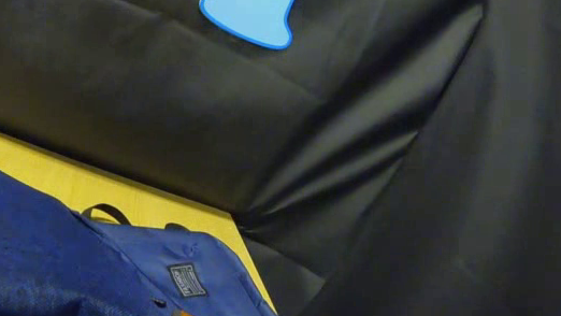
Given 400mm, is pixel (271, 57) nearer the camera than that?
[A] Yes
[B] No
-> B
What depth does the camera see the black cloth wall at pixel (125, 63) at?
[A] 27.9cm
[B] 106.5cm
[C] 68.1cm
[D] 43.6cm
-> D
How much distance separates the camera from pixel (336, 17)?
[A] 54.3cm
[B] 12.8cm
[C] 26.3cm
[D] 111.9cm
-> A
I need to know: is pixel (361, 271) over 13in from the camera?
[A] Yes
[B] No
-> A
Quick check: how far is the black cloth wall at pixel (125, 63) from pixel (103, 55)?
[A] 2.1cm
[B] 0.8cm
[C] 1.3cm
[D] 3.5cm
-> D
